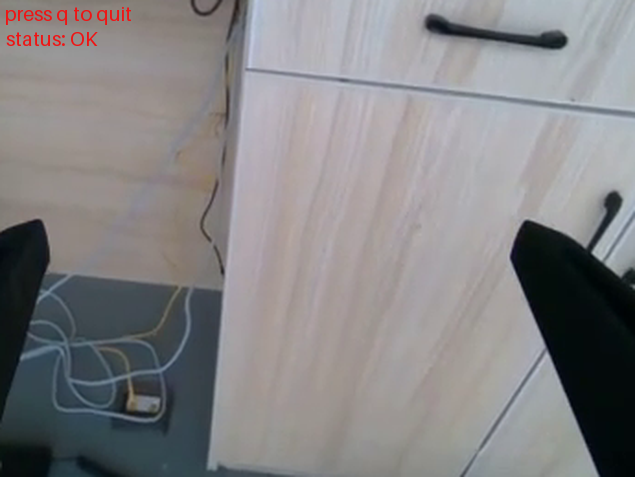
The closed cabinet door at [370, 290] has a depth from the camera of 81.1 cm.
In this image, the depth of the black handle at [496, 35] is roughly 58.6 cm.
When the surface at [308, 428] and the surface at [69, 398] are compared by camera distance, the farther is the surface at [69, 398].
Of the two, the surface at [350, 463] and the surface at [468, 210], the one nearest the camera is the surface at [468, 210].
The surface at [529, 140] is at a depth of 67.7 cm.
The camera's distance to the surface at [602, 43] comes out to 61.4 cm.
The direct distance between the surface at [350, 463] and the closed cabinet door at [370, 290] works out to 42.3 cm.
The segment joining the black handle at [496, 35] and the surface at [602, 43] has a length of 10.7 cm.
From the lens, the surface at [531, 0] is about 58.6 cm away.
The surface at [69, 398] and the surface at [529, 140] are 97.6 cm apart.
